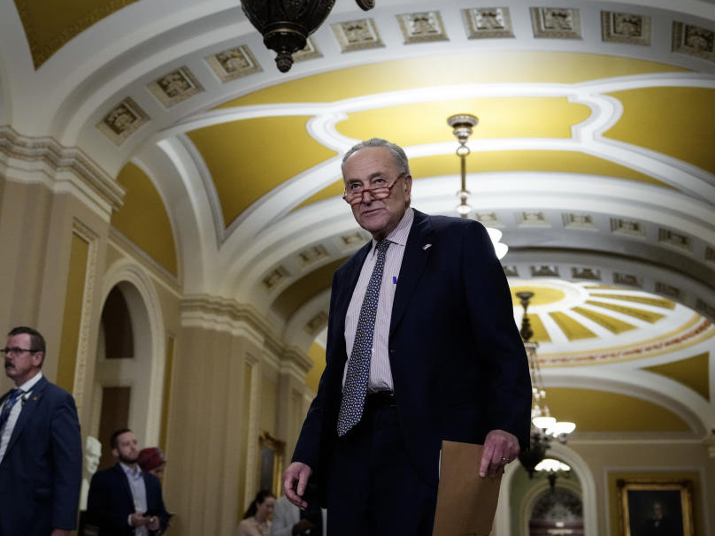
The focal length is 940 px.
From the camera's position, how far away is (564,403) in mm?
19649

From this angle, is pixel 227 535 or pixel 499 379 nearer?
pixel 499 379

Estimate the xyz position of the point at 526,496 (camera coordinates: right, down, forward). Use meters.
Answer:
(4.36, 5.92, 24.53)

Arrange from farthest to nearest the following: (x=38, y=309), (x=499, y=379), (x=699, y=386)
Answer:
(x=699, y=386) → (x=38, y=309) → (x=499, y=379)

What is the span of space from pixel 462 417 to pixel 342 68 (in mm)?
5700

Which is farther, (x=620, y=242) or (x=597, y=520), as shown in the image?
(x=597, y=520)

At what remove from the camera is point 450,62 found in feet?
25.4

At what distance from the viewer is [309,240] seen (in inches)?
428

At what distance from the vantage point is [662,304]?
53.6ft

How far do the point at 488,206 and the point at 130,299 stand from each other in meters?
4.02

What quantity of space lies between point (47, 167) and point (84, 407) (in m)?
1.72

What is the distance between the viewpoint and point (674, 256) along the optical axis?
442 inches

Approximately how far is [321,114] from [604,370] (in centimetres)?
1197

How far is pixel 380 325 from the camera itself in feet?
7.81

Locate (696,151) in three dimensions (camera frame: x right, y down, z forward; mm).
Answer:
(3221, -1105, 9036)

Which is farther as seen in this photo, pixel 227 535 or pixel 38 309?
pixel 227 535

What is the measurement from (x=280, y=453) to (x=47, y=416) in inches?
341

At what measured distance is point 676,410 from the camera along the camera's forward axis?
749 inches

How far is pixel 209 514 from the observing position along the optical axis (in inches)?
388

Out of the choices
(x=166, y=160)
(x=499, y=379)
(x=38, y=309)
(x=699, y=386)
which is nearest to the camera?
(x=499, y=379)

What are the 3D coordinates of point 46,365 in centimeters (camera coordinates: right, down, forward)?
(-206, 65, 621)

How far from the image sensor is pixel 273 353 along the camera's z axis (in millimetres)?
12593

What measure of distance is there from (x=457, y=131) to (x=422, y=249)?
6710mm
